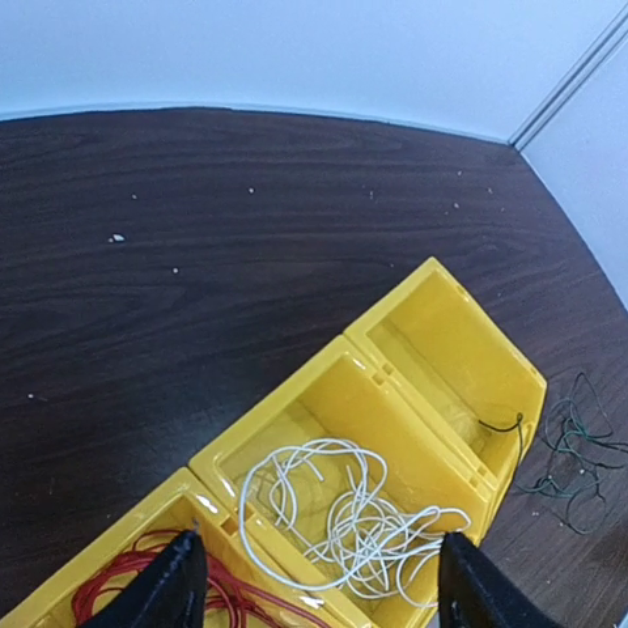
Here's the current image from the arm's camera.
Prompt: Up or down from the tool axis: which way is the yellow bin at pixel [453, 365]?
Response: down

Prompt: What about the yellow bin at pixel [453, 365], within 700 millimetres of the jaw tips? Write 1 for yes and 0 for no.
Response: 1

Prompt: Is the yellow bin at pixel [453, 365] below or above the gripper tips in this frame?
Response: above

